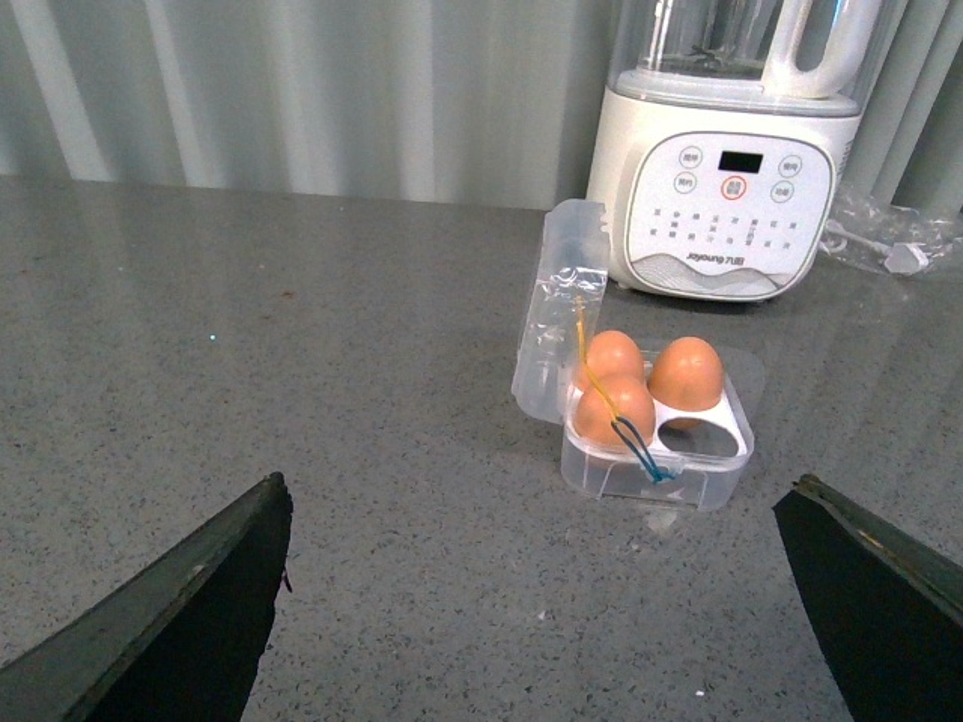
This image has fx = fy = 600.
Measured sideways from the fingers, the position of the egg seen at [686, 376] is 4.3 inches to the right.
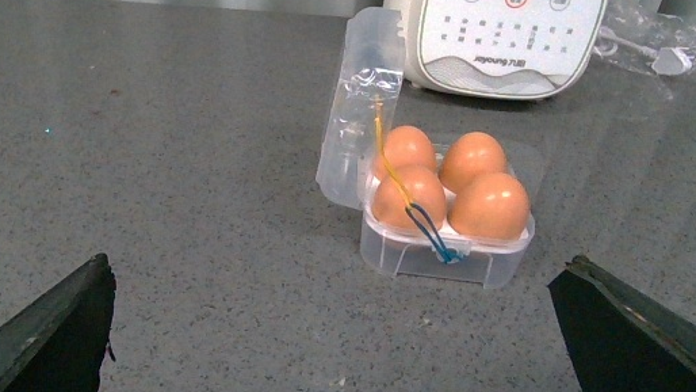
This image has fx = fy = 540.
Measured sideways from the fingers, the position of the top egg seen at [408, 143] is 2.7 inches to the right.
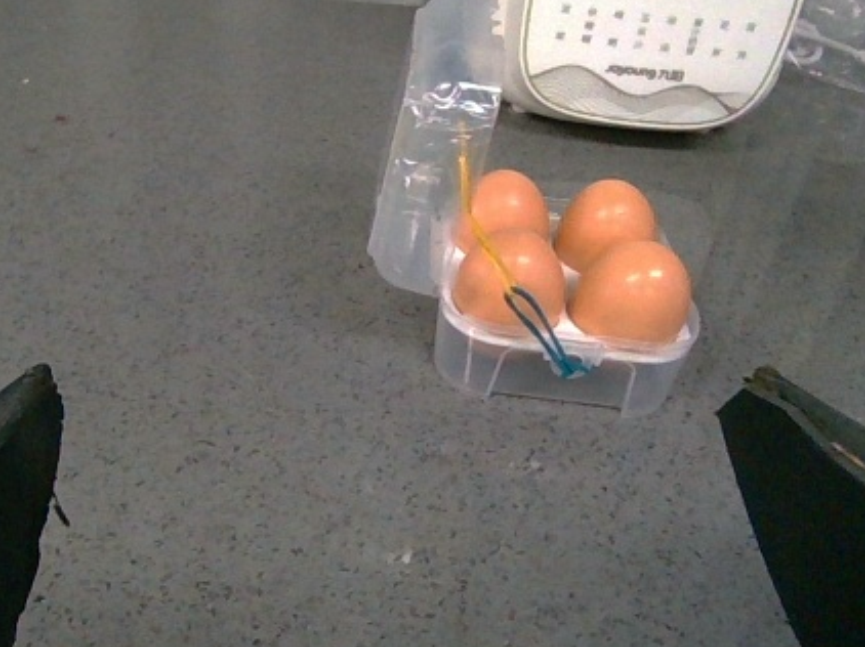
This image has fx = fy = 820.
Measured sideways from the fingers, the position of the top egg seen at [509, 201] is 2.8 inches to the right.
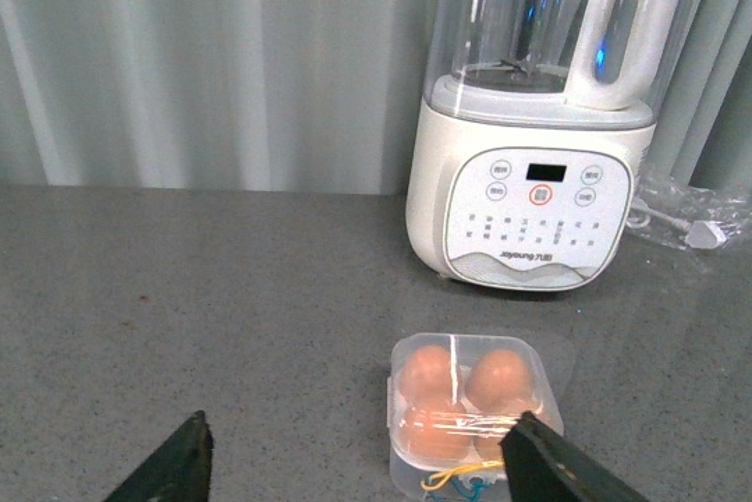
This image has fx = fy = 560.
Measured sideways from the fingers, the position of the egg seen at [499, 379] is 4.5 inches to the right.
